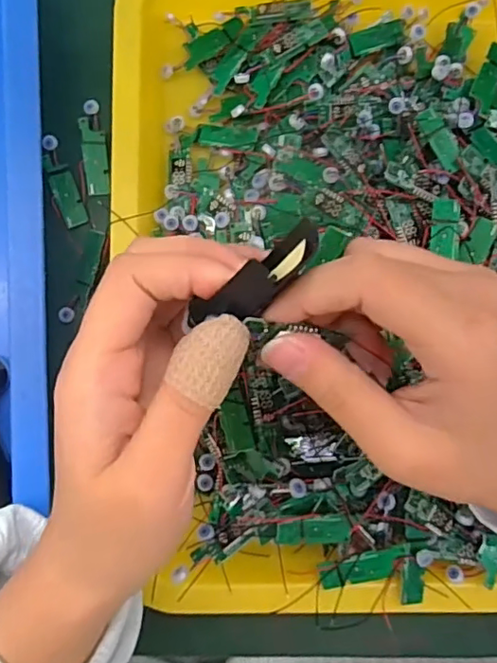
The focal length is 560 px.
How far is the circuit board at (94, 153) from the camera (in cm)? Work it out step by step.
Edges: (92, 118), (97, 198)
Physical size ≈ 4.4 cm
Size in pixels = √((97 - 92)² + (198 - 118)²) = 80 px
Distance from the camera = focal length × physical size / size in pixels = 560 × 4.4 / 80 = 30.8 cm
